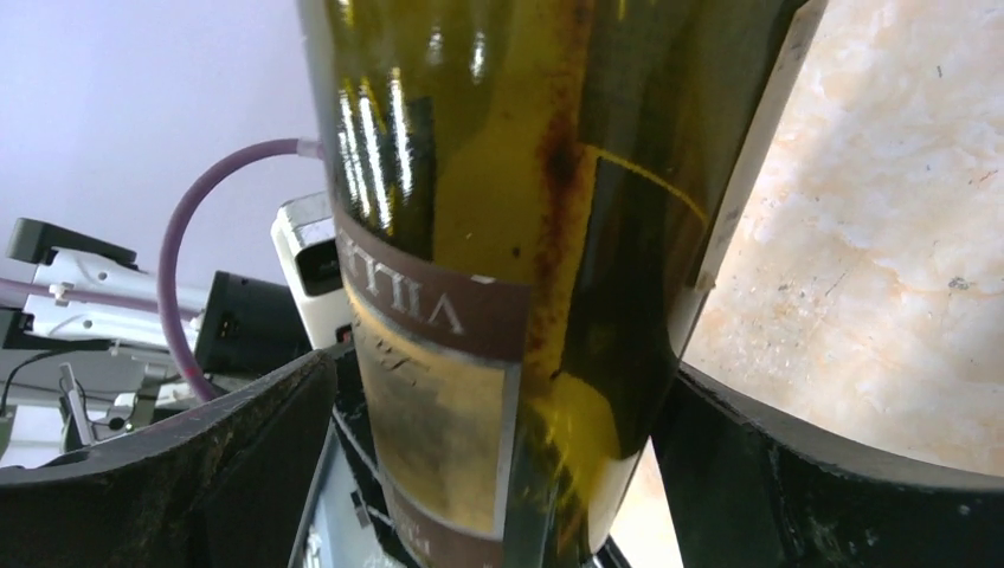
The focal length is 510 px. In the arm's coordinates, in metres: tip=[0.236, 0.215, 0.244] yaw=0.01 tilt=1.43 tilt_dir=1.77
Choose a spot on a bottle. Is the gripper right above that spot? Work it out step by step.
Bottle: at (499, 236)
Going straight down, the gripper lands at: (842, 441)
Error right in the image ≈ 0.070 m, after correcting for the viewing angle (in raw pixels, the point is left of the landing spot)
Error up in the image ≈ -0.013 m, after correcting for the viewing angle (in raw pixels, the point is above the landing spot)
Image right, in the arm's axes = (cos(yaw), sin(yaw)) = (cos(0.01), sin(0.01)) = (1.000, 0.010)
Image up, in the arm's axes = (-sin(yaw), cos(yaw)) = (-0.010, 1.000)
Move = error right × image right + error up × image up = 0.070 × (1.000, 0.010) + (-0.013) × (-0.010, 1.000) = (0.070, -0.012) m
Goal = tip + move = (0.236, 0.215) + (0.070, -0.012) = (0.306, 0.203) m
Length of the move = √(0.070² + (-0.012)²) = 0.071 m
Lined up (within 0.02 m)? 0.071 ≥ 0.02, so no
